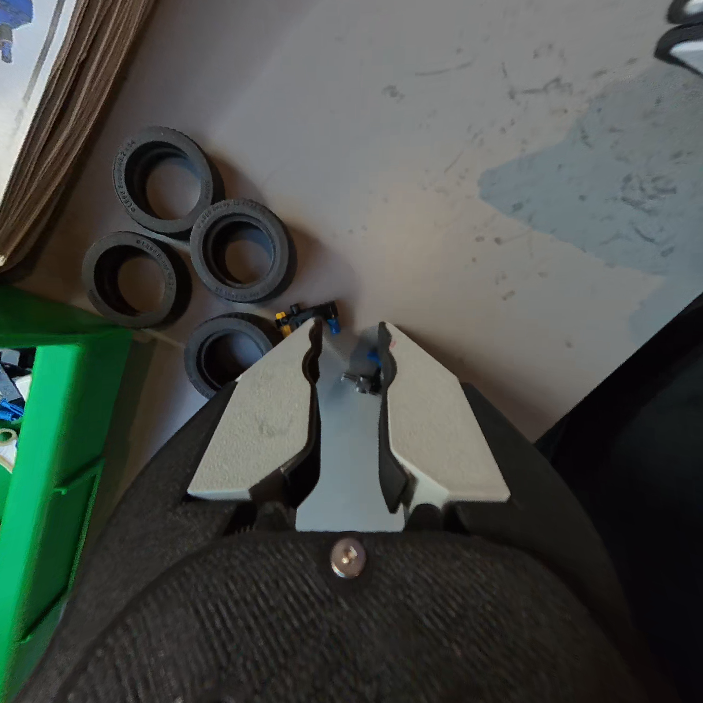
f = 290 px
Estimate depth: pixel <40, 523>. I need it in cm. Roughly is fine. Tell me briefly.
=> Along the camera's viewing axis, pixel <40, 523> is 11 centimeters out.
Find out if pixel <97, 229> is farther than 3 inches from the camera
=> yes
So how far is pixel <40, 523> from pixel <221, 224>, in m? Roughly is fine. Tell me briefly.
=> Straight-line distance, pixel <40, 523> to pixel <221, 224>: 0.14 meters.
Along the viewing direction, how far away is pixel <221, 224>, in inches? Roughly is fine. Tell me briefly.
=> Looking through the camera, pixel <221, 224> is about 5 inches away.
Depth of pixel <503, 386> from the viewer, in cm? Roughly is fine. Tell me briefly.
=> Pixel <503, 386> is at a depth of 17 centimeters.
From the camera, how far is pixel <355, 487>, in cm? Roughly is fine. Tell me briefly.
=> The range from the camera to pixel <355, 487> is 17 centimeters.
